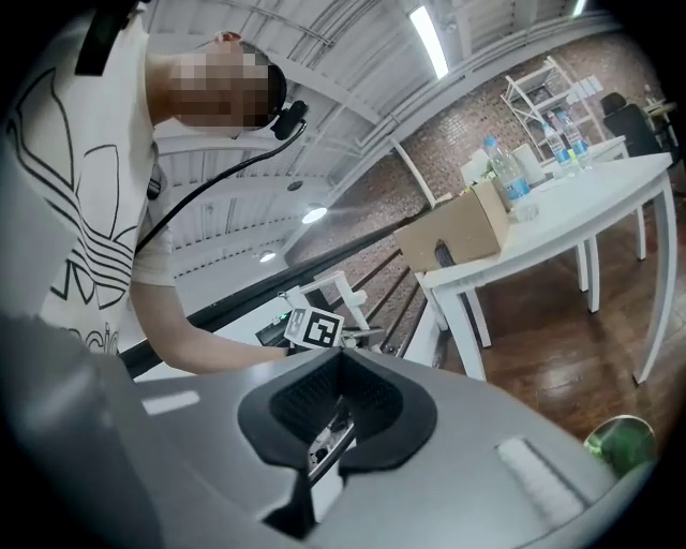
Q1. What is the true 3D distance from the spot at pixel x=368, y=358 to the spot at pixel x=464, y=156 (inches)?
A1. 120.1 inches

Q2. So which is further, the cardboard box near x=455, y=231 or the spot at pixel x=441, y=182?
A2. the spot at pixel x=441, y=182

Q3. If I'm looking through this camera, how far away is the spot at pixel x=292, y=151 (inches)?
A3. 81.1 inches

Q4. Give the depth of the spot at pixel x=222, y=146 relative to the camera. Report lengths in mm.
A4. 1196 millimeters

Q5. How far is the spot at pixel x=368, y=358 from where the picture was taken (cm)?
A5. 8.9 centimeters

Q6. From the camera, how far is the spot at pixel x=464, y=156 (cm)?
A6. 178.5 centimeters

